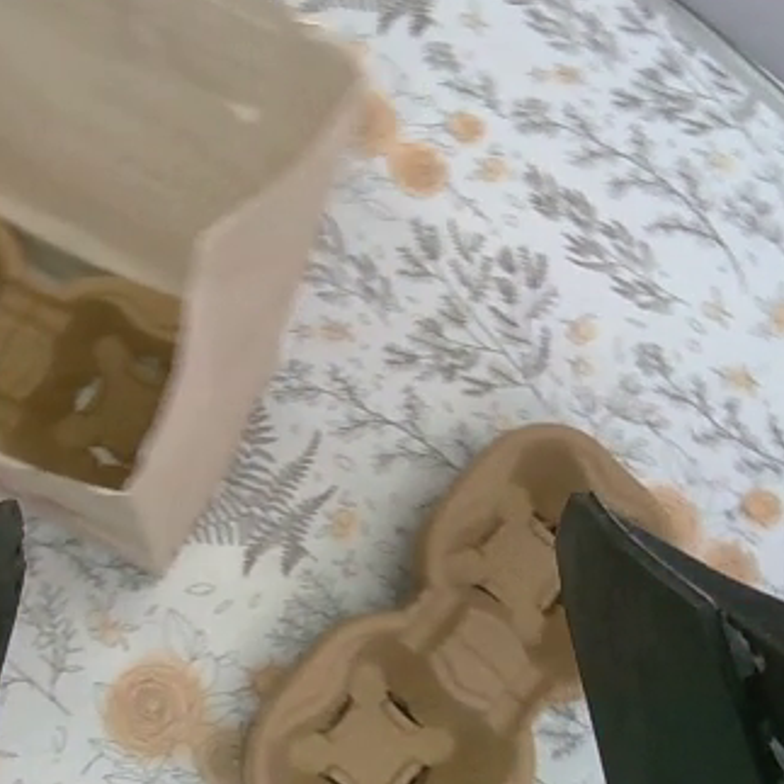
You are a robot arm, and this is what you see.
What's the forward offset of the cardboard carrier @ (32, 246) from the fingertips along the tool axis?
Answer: 25.3cm.
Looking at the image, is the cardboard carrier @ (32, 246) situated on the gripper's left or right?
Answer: Left.
